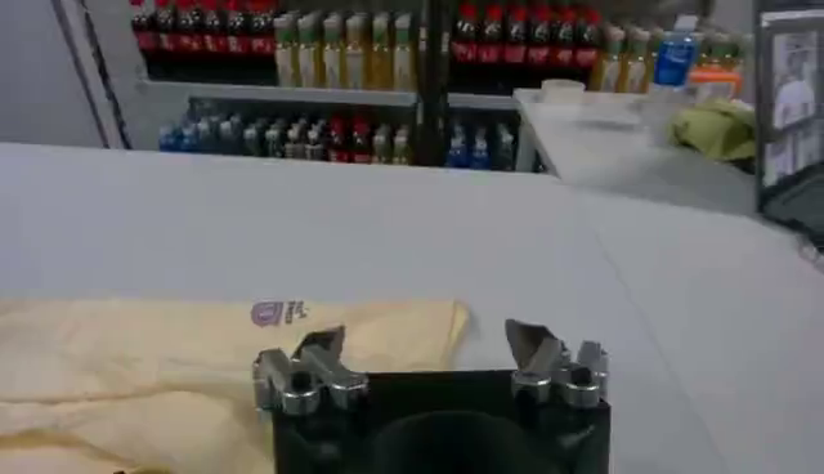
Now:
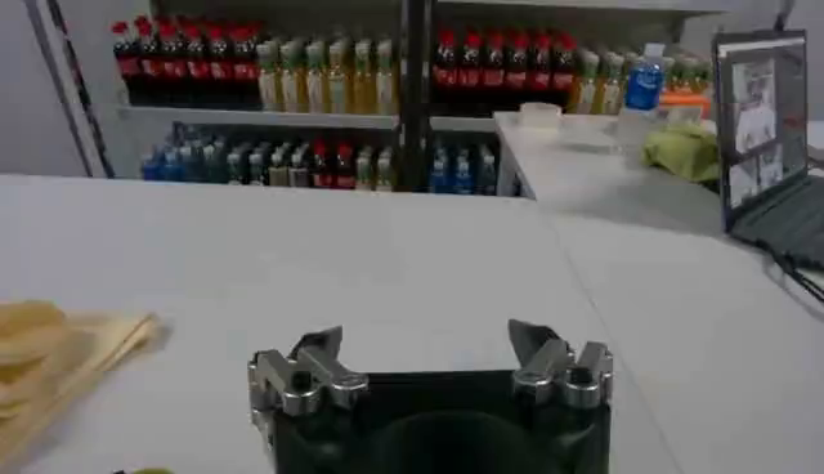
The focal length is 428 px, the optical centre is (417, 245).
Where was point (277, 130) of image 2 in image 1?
[293, 106]
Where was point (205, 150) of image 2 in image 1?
[222, 125]
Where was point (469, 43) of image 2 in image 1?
[490, 17]
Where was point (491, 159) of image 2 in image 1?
[509, 138]
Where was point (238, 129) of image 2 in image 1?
[255, 105]
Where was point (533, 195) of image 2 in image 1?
[556, 172]
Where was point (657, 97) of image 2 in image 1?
[687, 72]
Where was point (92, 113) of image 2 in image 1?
[110, 88]
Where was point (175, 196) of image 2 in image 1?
[196, 168]
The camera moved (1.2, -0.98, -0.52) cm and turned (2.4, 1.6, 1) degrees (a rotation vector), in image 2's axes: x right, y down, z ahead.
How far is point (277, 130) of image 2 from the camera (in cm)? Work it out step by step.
In image 1: (293, 106)
Lens distortion: small
With the camera's turn undone = (293, 106) rotated by (-2.4, -1.6, -1) degrees = (279, 127)
Shift in y = 127 − 130 = -3 px, too small to triangulate
Depth ≈ 157.2 cm
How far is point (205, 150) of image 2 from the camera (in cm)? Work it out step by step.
In image 1: (222, 125)
Lens distortion: small
With the camera's turn undone = (222, 125) rotated by (-2.4, -1.6, -1) degrees = (208, 146)
Shift in y = 146 − 150 = -4 px, too small to triangulate
Depth ≈ 140.5 cm
